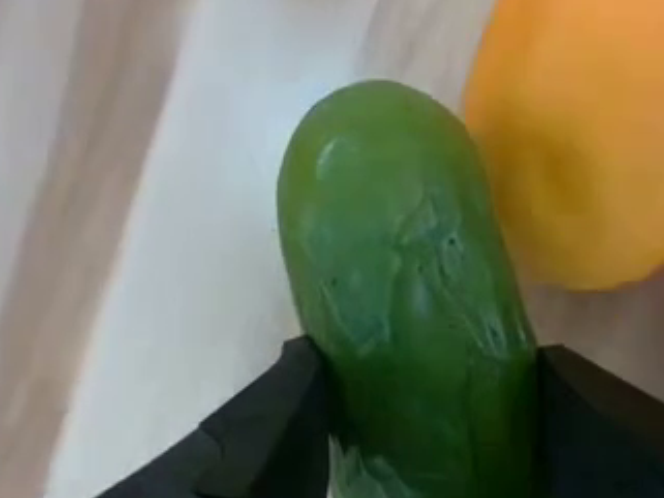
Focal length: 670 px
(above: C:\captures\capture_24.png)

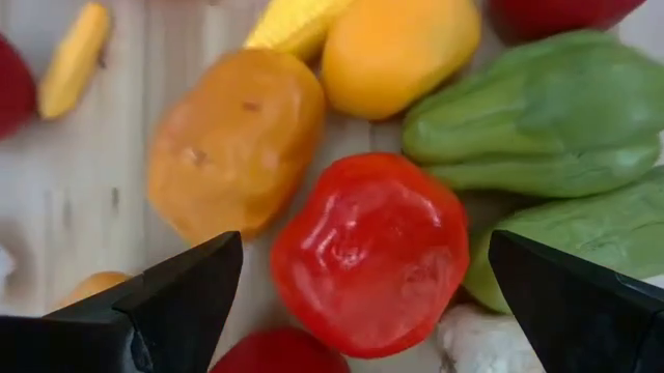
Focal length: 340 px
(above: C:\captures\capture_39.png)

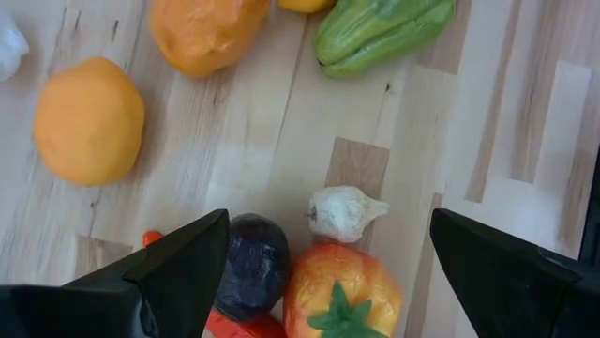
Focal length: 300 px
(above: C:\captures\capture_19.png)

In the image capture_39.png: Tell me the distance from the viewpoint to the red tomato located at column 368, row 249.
11.6 centimetres
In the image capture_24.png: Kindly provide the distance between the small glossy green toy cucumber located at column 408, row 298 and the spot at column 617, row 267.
5.1 centimetres
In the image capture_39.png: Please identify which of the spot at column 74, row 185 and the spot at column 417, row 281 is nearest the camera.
the spot at column 417, row 281
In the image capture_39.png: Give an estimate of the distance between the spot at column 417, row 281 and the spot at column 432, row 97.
7.8 centimetres
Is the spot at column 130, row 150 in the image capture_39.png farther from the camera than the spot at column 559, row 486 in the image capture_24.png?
yes
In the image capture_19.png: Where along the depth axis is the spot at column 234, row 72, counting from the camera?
23.5 centimetres
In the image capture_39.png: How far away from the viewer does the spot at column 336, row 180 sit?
12.4 centimetres
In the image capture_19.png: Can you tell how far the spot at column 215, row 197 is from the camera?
23.3 centimetres
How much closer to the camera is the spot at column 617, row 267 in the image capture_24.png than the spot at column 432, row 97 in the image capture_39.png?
2.1 centimetres
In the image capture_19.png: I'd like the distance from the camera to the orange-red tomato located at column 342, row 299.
17.9 centimetres
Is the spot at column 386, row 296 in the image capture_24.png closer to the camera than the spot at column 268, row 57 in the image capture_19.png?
yes
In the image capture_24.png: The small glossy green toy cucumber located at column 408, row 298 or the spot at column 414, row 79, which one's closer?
the small glossy green toy cucumber located at column 408, row 298
